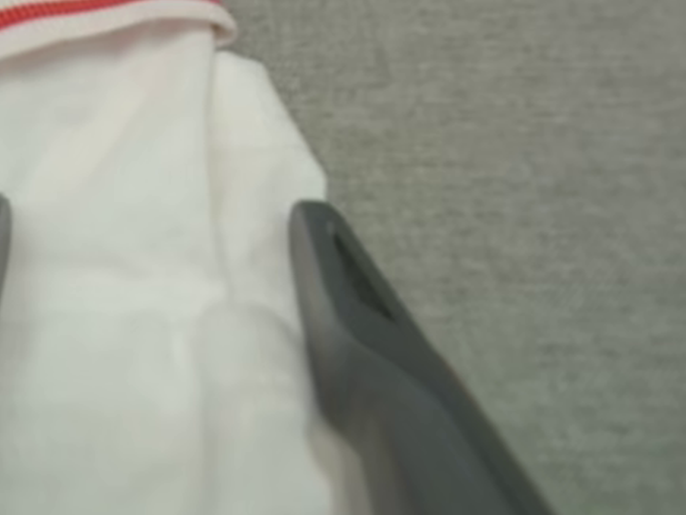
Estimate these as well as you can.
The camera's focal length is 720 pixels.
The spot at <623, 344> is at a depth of 11 cm.
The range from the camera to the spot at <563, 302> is 11 cm.
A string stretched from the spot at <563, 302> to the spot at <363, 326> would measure 4 cm.
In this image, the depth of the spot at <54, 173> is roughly 10 cm.
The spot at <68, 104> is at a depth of 10 cm.
